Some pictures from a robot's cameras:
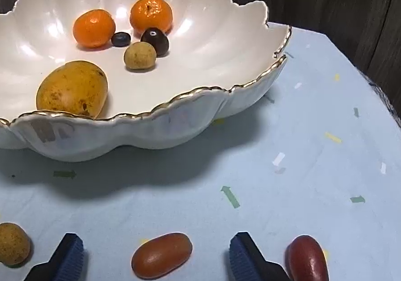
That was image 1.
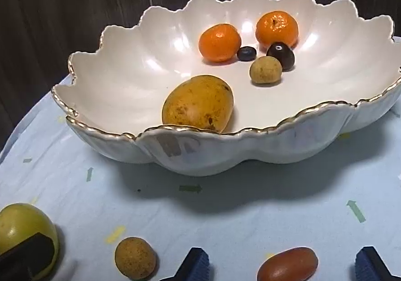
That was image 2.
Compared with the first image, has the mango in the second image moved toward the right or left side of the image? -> Right.
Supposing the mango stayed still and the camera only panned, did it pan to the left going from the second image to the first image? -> No.
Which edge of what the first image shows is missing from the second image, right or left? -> Right.
